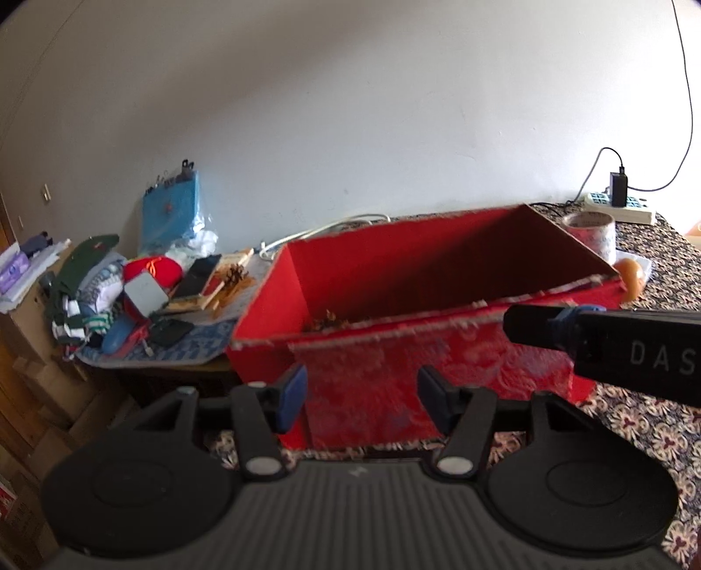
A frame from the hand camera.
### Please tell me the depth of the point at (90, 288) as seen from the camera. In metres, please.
The point at (90, 288) sits about 0.52 m away.

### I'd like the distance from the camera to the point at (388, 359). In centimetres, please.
20 cm, roughly.

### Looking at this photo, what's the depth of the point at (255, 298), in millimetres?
It's 261 mm away.

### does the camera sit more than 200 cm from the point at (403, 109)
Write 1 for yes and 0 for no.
0

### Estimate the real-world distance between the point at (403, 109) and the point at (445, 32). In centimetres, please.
Estimated: 21 cm.

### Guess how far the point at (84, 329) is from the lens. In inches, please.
Approximately 20 in.

